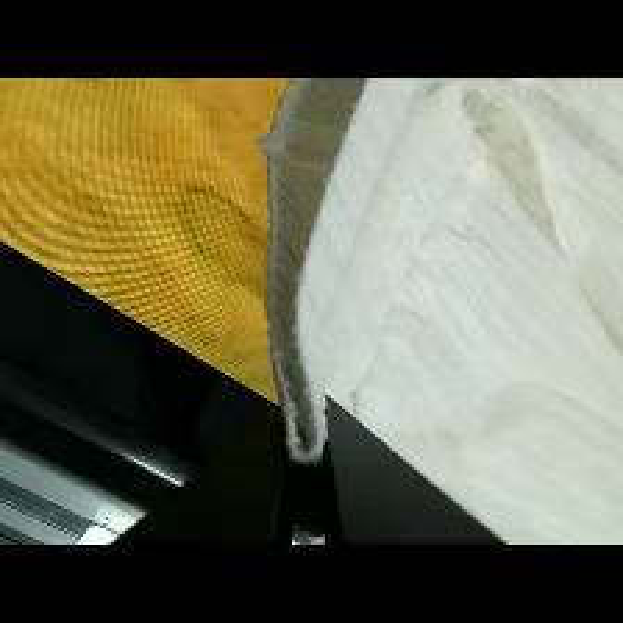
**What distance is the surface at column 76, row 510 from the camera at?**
about 274 mm

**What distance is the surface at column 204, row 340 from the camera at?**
about 267 mm

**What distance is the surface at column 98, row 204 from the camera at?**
about 248 mm

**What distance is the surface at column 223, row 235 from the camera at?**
about 259 mm

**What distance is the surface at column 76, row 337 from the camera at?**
about 260 mm

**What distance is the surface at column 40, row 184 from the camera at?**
about 243 mm

